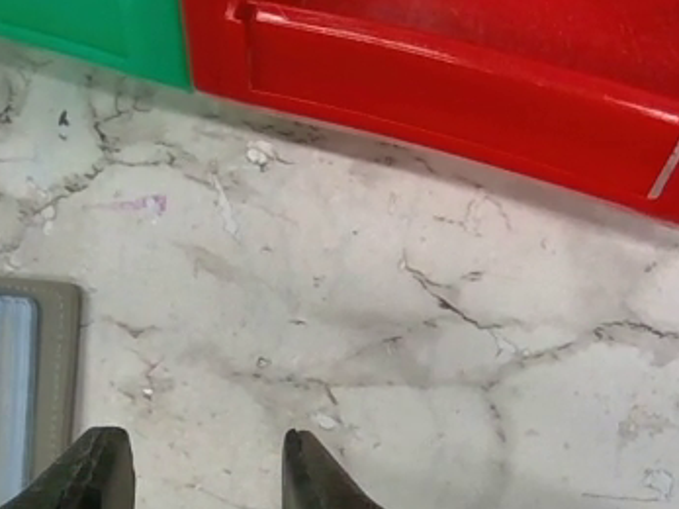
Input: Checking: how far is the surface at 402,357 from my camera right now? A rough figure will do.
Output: 22 centimeters.
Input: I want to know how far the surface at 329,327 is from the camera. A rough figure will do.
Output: 23 centimeters.
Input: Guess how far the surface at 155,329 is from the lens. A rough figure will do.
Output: Estimated at 24 centimeters.
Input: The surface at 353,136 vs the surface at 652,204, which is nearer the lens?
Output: The surface at 652,204 is nearer the lens.
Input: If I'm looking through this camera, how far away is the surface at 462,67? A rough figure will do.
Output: 17 centimeters, roughly.
